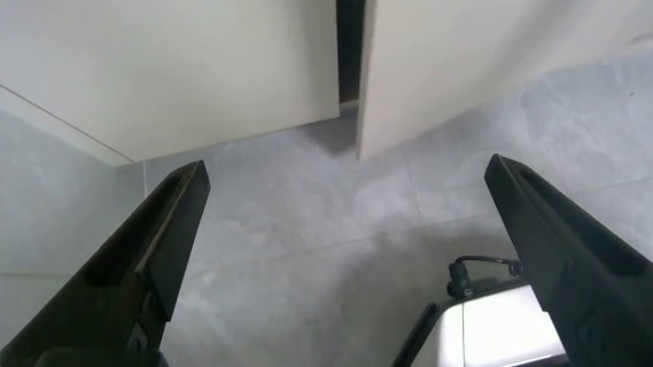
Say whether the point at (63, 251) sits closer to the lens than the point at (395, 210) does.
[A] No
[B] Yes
[B]
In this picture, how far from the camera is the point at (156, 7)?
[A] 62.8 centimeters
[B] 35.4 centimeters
[B]
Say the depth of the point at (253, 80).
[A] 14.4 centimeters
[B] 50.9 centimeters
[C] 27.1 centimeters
[B]
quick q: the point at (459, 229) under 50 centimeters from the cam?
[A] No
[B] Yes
[A]
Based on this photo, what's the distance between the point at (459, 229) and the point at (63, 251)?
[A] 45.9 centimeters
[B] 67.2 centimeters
[B]
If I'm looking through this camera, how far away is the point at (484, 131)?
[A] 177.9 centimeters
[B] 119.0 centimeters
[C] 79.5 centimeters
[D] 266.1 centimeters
[C]
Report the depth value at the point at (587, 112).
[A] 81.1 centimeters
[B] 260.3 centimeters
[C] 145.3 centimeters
[A]
